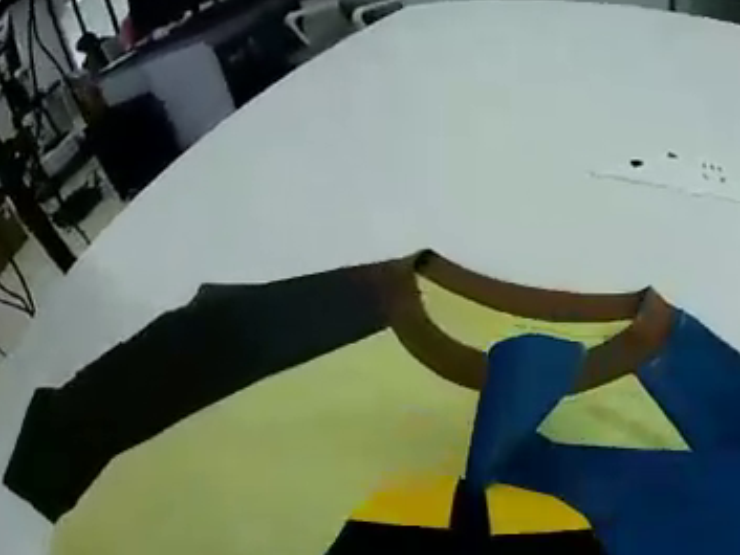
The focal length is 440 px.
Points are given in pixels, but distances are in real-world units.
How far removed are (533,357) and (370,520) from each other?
0.07 metres

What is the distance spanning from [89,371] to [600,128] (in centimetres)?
42.5

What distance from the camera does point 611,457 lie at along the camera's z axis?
14.1 cm

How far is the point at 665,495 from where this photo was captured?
0.401 feet

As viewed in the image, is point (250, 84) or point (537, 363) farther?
point (250, 84)

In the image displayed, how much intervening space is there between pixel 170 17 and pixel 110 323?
101.73 inches

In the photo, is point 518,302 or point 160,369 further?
point 160,369

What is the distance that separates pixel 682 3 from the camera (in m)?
1.16

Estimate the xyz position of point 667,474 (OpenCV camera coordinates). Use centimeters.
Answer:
(10.9, 7.7, 12.7)

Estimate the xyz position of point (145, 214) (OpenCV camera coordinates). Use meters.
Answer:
(-0.233, -0.062, 0.410)

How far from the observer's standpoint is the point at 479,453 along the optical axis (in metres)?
0.11

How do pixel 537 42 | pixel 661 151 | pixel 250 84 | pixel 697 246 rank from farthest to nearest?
pixel 250 84 → pixel 537 42 → pixel 661 151 → pixel 697 246

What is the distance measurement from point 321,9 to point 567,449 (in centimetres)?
220.4

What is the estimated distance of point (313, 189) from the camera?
0.34m

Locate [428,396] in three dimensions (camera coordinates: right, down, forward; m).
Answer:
(0.024, 0.052, 0.185)

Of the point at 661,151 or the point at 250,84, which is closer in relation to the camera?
the point at 661,151

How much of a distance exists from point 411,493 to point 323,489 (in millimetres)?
85

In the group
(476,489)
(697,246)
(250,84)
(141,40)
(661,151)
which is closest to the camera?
(476,489)

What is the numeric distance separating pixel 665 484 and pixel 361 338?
15.4 cm

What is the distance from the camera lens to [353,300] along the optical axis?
0.24 meters

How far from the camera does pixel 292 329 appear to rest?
23.6 centimetres

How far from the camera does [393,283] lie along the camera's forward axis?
0.24 m

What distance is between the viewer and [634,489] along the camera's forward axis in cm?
12.9
